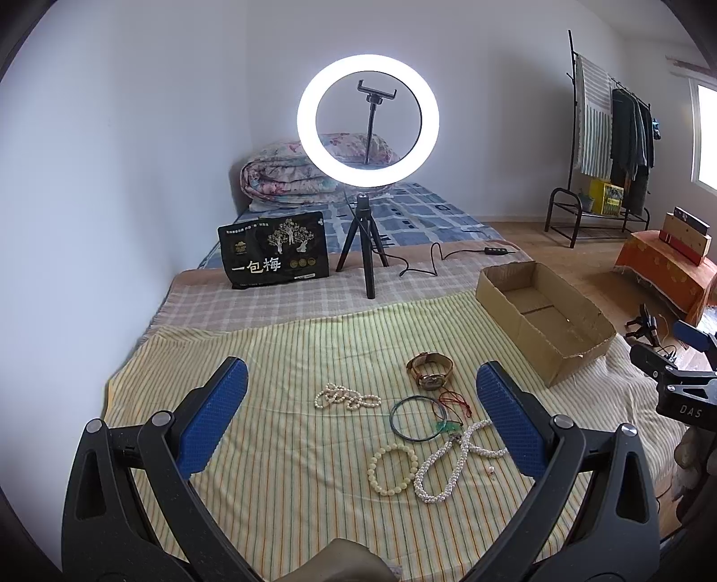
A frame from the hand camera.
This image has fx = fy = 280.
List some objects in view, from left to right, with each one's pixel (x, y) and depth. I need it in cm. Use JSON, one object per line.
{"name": "black snack bag", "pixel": [260, 252], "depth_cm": 56.6}
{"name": "floral quilt", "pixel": [281, 174], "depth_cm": 112.9}
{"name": "striped towel", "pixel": [286, 478], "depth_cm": 24.0}
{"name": "ring light", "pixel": [311, 97], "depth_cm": 39.1}
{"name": "white pearl necklace", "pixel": [332, 393], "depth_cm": 34.5}
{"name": "brown wristwatch", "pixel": [429, 382], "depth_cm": 34.1}
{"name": "white pearl necklace", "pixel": [466, 446], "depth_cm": 26.2}
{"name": "cardboard box", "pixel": [558, 330], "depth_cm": 40.3}

